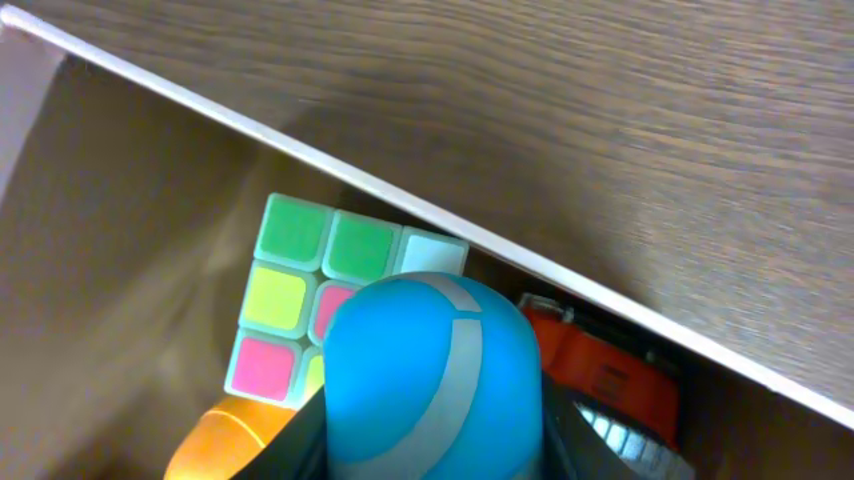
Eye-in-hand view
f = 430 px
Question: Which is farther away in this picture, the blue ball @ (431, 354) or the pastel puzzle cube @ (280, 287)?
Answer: the pastel puzzle cube

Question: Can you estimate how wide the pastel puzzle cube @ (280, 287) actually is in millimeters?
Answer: 19 mm

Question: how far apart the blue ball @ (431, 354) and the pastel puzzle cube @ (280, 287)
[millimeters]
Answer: 64 mm

